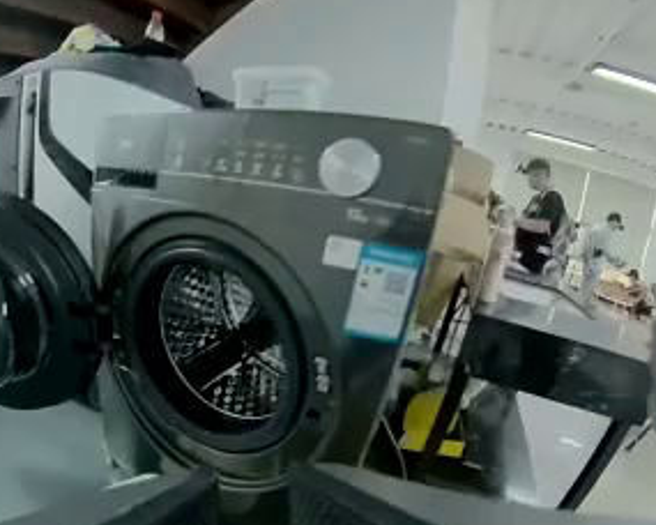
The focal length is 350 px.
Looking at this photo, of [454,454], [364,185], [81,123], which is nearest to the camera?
[364,185]

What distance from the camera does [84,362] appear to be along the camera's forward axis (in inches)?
21.85

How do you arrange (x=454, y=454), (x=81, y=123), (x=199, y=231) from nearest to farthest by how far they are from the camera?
(x=199, y=231)
(x=81, y=123)
(x=454, y=454)

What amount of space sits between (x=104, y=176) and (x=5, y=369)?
1.331 ft

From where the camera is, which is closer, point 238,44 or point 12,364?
point 12,364

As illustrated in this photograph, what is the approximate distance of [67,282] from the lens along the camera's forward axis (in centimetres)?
50.7

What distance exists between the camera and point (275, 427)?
505mm

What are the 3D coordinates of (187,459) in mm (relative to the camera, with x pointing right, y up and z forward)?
(-266, -394, 586)

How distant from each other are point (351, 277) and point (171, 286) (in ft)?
1.28

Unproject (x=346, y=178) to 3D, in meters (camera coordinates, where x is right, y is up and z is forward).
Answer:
(0.022, 0.095, 0.393)

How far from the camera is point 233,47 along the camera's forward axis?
1866 millimetres

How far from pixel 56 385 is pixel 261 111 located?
2.166 ft

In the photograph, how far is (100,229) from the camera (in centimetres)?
55.6

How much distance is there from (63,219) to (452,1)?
6.692ft

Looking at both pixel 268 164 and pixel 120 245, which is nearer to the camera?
pixel 268 164

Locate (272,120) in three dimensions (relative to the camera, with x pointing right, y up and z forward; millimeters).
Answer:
(-64, 178, 417)

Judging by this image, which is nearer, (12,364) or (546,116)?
(12,364)

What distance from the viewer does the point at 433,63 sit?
5.577 ft

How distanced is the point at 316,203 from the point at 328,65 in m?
1.70

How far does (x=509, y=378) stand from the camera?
767mm

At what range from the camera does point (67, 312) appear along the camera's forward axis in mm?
514

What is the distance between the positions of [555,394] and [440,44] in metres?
1.69

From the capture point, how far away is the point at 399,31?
66.79 inches
